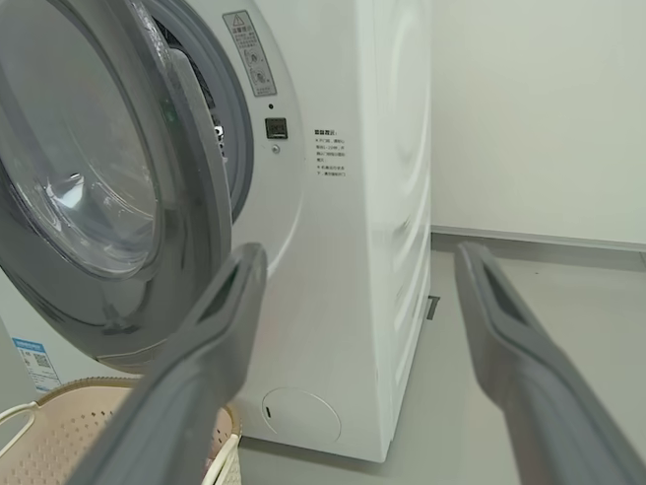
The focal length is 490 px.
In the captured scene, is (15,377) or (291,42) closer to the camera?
(291,42)

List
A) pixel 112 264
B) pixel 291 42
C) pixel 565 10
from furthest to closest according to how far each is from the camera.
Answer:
pixel 565 10 → pixel 112 264 → pixel 291 42

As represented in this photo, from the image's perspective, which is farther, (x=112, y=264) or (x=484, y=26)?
(x=484, y=26)

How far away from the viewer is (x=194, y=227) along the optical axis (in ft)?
1.197

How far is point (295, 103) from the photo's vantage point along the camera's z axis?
1.447 ft

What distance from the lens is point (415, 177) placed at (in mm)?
671

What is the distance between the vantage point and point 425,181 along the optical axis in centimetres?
76.0

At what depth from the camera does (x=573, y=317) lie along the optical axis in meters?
0.850

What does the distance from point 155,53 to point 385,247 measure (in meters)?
0.292

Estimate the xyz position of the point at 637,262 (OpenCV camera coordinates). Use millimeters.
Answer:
(669, 43, 996)

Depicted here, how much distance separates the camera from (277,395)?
23.20 inches

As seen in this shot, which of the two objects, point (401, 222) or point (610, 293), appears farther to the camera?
point (610, 293)

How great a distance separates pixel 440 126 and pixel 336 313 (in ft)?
1.890

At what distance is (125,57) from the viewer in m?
0.328

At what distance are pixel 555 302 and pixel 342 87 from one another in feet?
2.294

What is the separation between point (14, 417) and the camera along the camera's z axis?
0.568m

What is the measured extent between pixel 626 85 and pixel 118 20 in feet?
2.691

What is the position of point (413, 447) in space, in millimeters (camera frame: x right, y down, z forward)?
(120, 273, 633)

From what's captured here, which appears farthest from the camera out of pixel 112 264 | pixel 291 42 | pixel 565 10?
pixel 565 10

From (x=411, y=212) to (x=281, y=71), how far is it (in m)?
0.295

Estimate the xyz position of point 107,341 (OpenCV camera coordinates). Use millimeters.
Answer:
(-237, 109, 536)

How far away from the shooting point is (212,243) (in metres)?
0.368

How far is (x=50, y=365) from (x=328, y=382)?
0.433 metres
